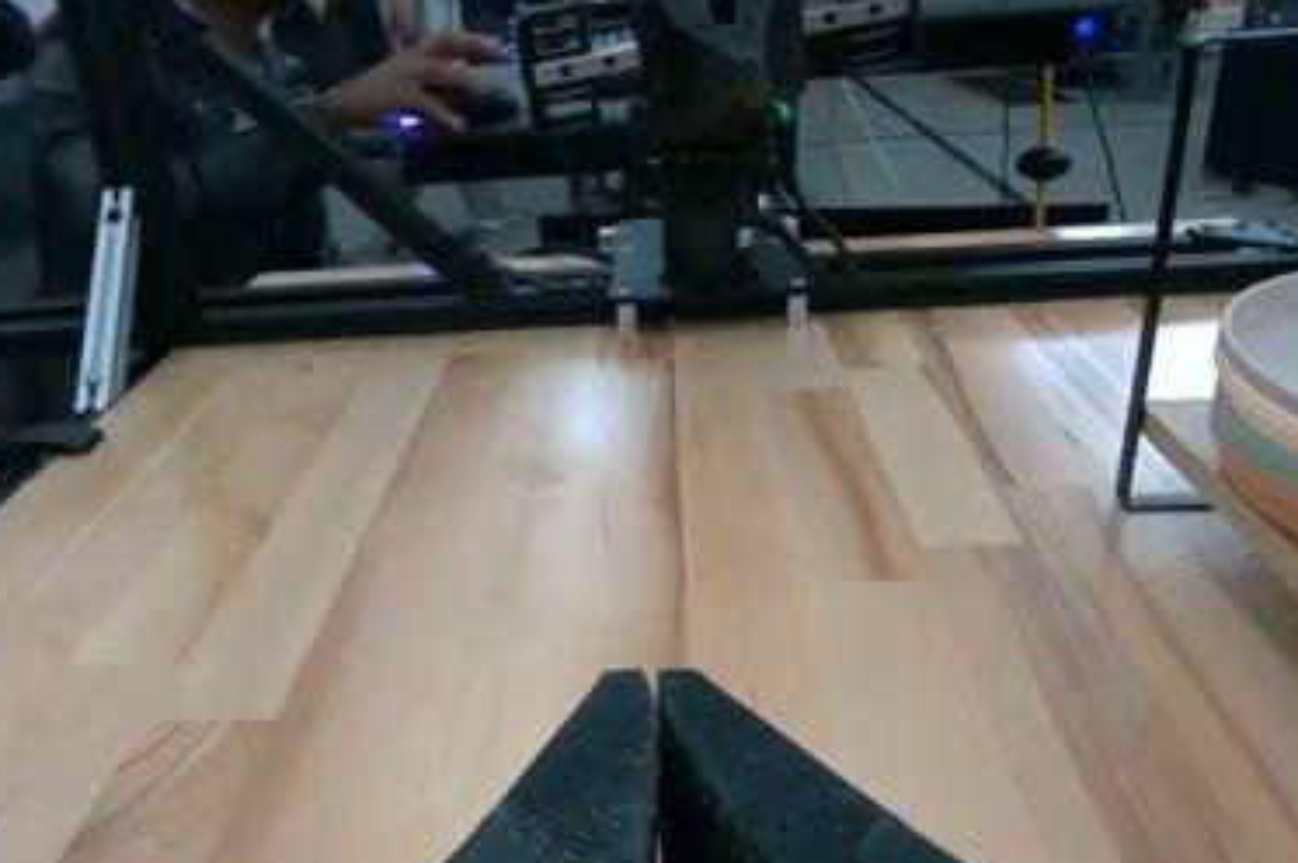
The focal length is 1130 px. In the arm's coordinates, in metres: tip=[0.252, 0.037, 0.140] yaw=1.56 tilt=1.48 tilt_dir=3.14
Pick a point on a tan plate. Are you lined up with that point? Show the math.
Tan plate: pixel (1285, 426)
Where the gripper would land, going straight down: below the picture
Offset right in the picture ≈ 0.200 m
Offset up in the picture ≈ 0.223 m
Picture right, in the arm's axes = (cos(yaw), sin(yaw)) = (cos(1.56), sin(1.56)) = (0.011, 1.000)
Picture up, in the arm's axes = (-sin(yaw), cos(yaw)) = (-1.000, 0.011)
Move = offset right × picture right + offset up × picture up = 0.200 × (0.011, 1.000) + 0.223 × (-1.000, 0.011) = (-0.221, 0.202) m
Target = tip + move = (0.252, 0.037) + (-0.221, 0.202) = (0.031, 0.239) m
Length of the move = √((-0.221)² + 0.202²) = 0.299 m
Lined up (within 0.02 m)? 0.299 ≥ 0.02, so no
